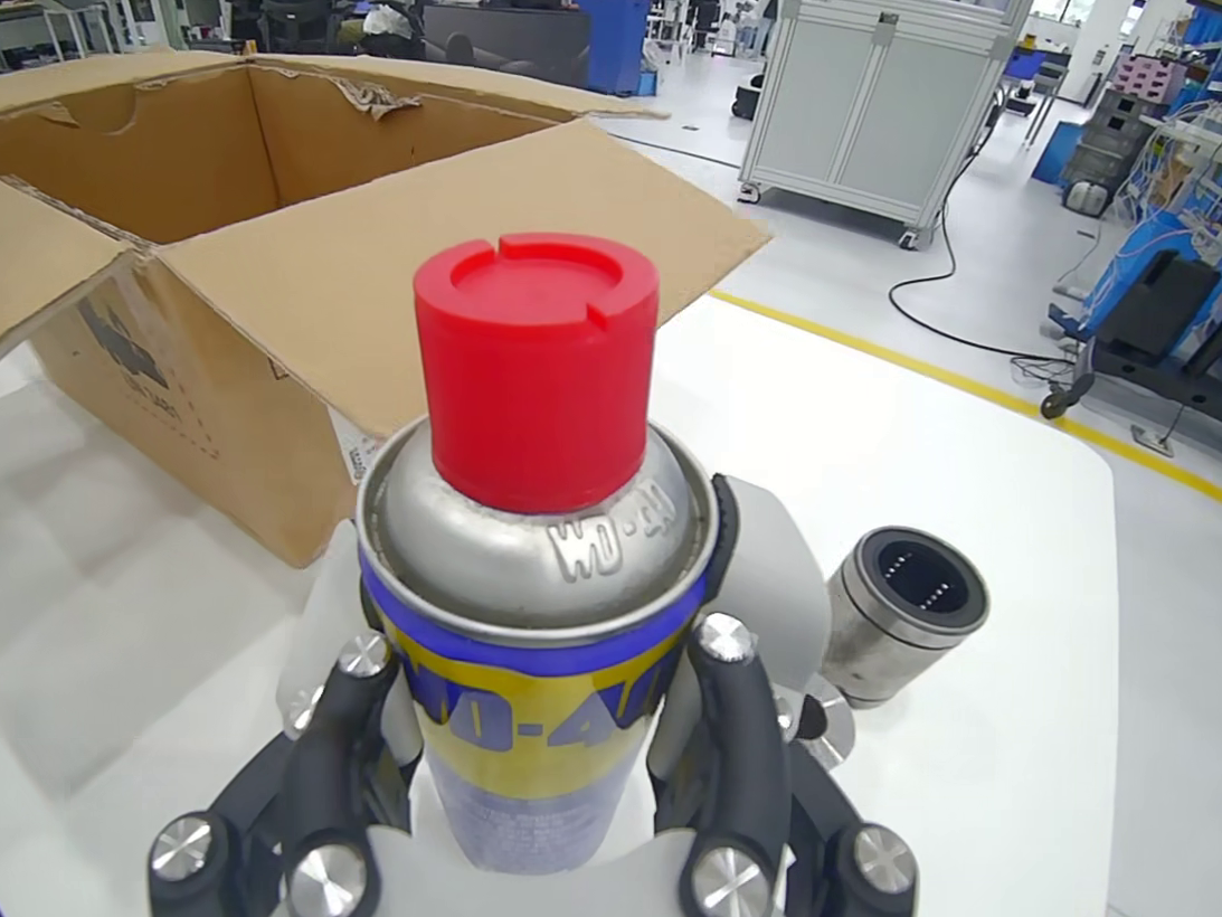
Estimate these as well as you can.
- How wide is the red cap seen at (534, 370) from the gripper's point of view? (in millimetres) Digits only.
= 30
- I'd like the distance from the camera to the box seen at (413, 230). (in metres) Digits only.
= 0.182
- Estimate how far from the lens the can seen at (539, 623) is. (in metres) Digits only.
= 0.077
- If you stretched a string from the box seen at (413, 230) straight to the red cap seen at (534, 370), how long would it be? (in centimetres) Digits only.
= 15.1
